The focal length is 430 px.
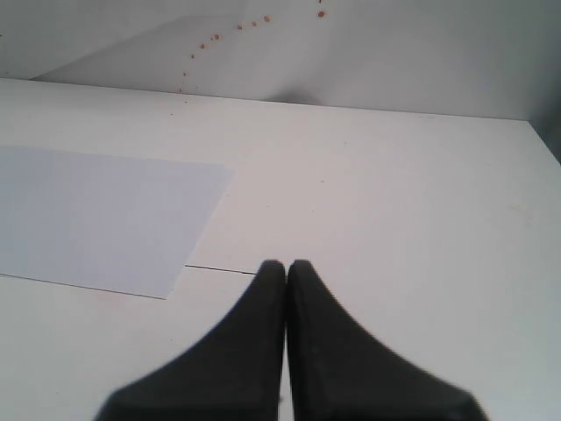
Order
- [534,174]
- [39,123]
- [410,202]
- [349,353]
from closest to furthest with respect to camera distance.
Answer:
[349,353], [410,202], [534,174], [39,123]

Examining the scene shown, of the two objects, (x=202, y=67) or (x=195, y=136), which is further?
(x=202, y=67)

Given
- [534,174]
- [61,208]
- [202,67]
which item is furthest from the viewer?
[202,67]

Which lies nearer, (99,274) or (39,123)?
(99,274)

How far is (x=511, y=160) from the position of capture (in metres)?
0.563

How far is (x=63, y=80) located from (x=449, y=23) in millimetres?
615

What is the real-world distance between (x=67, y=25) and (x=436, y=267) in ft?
2.099

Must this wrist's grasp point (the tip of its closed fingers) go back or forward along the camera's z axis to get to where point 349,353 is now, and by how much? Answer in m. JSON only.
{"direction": "back", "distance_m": 0.050}

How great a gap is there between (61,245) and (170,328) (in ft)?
0.484

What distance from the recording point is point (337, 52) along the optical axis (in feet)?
2.124

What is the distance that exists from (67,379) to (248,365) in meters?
0.276

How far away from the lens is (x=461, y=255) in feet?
1.325

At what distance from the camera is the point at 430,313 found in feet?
1.130

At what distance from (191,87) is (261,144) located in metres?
0.210

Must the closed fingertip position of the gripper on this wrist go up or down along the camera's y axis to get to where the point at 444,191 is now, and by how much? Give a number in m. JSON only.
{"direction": "up", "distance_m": 0.034}

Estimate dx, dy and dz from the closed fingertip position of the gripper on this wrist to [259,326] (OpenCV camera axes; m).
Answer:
(-0.005, -0.009, -0.040)

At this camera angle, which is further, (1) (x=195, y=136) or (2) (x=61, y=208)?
(1) (x=195, y=136)

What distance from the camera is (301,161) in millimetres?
540

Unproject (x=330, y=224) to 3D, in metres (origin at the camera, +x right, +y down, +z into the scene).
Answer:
(0.051, 0.033, 0.435)

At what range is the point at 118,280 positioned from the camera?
14.27 inches

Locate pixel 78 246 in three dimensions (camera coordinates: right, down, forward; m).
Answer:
(-0.182, 0.049, 0.394)

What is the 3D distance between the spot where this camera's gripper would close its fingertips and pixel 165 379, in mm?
63

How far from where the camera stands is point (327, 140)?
592 mm

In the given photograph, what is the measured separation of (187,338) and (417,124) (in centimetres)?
47.6

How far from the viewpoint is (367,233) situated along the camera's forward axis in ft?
1.397

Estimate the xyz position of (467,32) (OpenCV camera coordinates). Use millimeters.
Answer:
(262, -222, 608)

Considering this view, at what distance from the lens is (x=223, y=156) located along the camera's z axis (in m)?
0.546
